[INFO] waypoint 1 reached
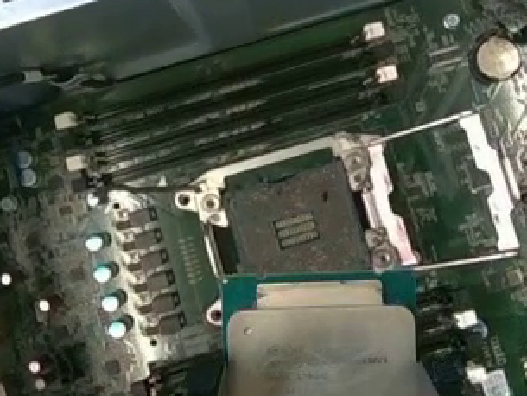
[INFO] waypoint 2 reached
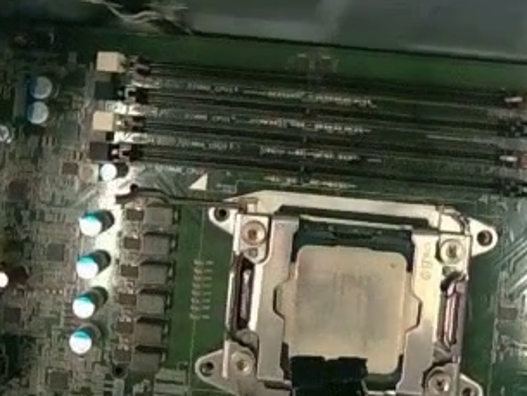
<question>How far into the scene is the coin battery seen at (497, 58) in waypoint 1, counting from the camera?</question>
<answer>0.313 metres</answer>
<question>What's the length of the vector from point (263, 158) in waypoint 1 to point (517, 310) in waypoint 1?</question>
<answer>0.138 metres</answer>
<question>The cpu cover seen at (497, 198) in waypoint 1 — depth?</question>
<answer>0.320 metres</answer>
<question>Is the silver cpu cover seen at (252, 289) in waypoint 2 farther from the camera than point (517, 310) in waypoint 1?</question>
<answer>nope</answer>
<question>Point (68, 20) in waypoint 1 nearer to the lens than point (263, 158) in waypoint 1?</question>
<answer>yep</answer>
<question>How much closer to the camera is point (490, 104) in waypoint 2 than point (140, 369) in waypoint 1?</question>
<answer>0.094 metres</answer>
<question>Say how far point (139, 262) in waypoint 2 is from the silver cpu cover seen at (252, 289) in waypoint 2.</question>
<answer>0.042 metres</answer>
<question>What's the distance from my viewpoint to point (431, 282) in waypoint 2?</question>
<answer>0.240 metres</answer>
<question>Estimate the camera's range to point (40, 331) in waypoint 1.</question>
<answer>0.332 metres</answer>
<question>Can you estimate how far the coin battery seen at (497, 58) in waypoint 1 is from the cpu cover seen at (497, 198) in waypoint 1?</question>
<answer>0.066 metres</answer>
